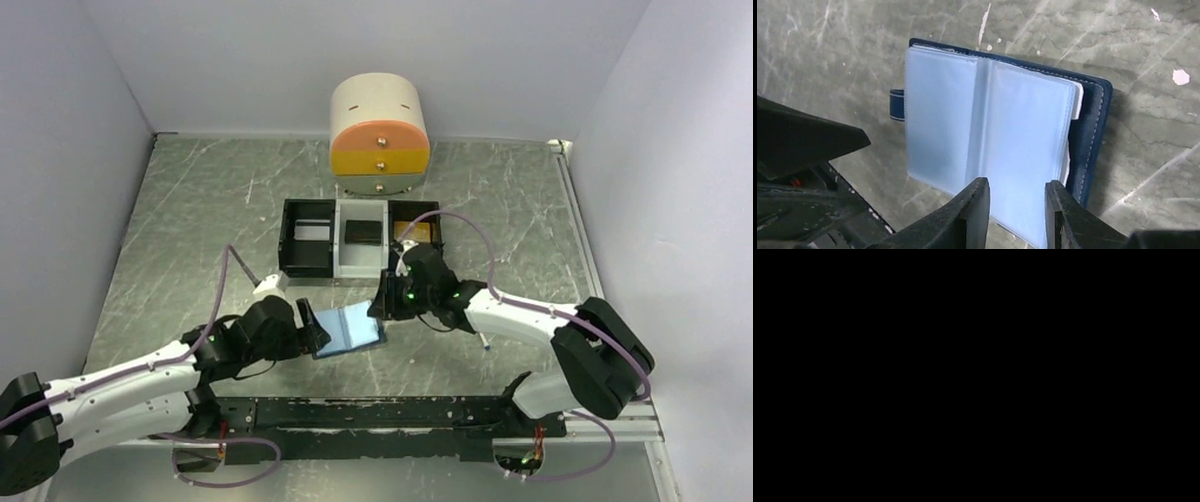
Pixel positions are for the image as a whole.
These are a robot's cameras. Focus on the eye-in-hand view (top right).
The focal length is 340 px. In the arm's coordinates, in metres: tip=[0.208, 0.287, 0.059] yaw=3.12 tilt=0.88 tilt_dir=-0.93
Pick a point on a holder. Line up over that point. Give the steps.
Holder: at (997, 142)
Where the gripper would land: (1058, 167)
Offset right in the image ≈ -0.045 m
Offset up in the image ≈ 0.006 m
Image right, in the arm's axes = (cos(yaw), sin(yaw)) = (cos(3.12), sin(3.12)) = (-1.000, 0.022)
Image up, in the arm's axes = (-sin(yaw), cos(yaw)) = (-0.022, -1.000)
Move = offset right * image right + offset up * image up = -0.045 * (-1.000, 0.022) + 0.006 * (-0.022, -1.000) = (0.045, -0.007) m
Goal = tip + move = (0.208, 0.287) + (0.045, -0.007) = (0.253, 0.280) m
Length of the move = sqrt(0.045^2 + (-0.007)^2) = 0.046 m
Already lined up (within 0.02 m)? 0.046 >= 0.02, so no
